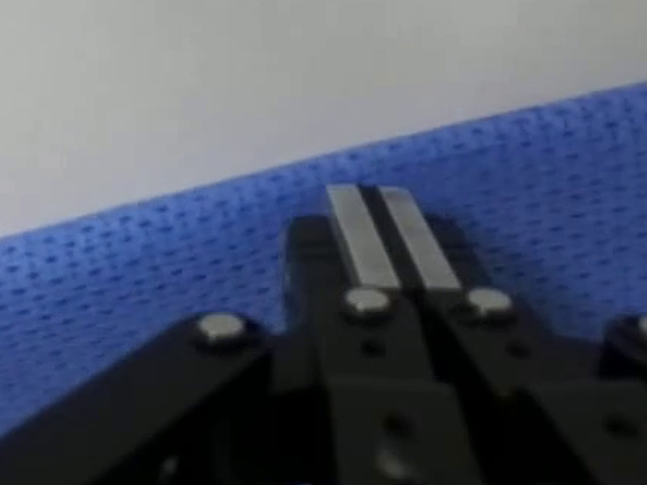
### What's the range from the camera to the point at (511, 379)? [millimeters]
122 mm

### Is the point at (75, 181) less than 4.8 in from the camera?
nope

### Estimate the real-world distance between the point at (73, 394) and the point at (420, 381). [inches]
1.4 in

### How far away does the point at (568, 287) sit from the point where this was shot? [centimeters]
19.9 cm

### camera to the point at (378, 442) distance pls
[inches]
4.0 in

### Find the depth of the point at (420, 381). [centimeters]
11.4 cm

